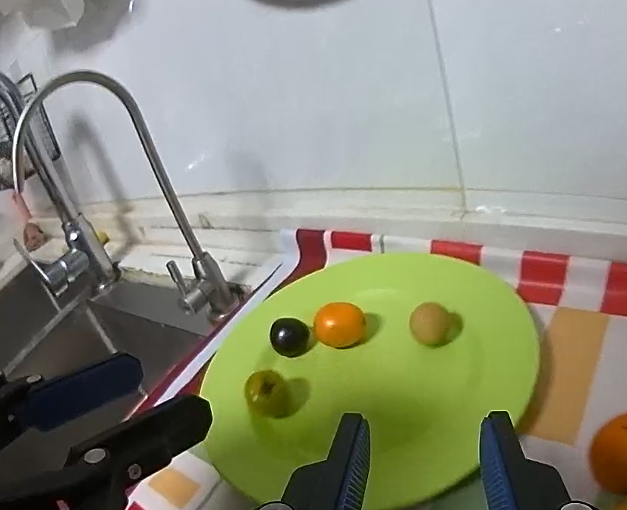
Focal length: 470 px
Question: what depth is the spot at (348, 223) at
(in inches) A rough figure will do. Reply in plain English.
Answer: The estimated depth of the spot at (348, 223) from the camera is 16 in.

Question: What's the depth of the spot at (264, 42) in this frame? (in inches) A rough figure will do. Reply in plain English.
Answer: Seen from the camera, the spot at (264, 42) lies at a depth of 14 in.

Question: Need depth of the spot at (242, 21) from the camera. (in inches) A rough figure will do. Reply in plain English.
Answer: The camera depth at the spot at (242, 21) is 14 in.

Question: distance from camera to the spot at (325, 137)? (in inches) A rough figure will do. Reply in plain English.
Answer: The camera is separated from the spot at (325, 137) by 15 in.

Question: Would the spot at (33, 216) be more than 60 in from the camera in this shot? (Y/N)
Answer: N.

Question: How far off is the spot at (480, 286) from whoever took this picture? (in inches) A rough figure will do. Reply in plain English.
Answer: The spot at (480, 286) is at a depth of 12 in.

